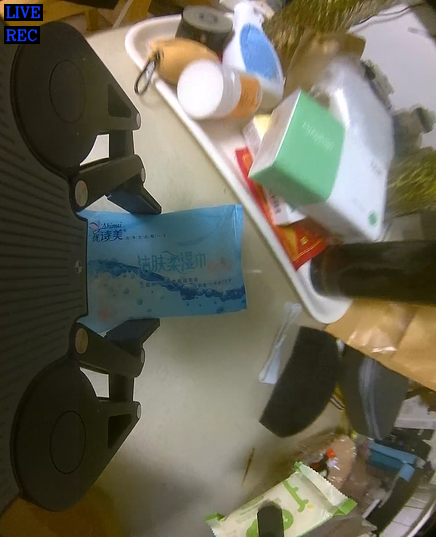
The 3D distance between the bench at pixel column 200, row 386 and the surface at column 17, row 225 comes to 22.1 centimetres.
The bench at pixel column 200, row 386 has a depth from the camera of 22.0 centimetres.
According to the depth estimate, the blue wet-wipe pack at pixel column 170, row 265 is 15.0 centimetres from the camera.
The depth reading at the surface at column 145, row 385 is 19.7 centimetres.
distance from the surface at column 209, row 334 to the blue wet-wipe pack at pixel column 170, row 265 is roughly 10.1 centimetres
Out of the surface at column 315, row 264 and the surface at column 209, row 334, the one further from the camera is the surface at column 315, row 264.
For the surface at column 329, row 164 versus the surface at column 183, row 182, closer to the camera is the surface at column 329, row 164.
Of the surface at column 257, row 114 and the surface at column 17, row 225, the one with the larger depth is the surface at column 257, row 114.
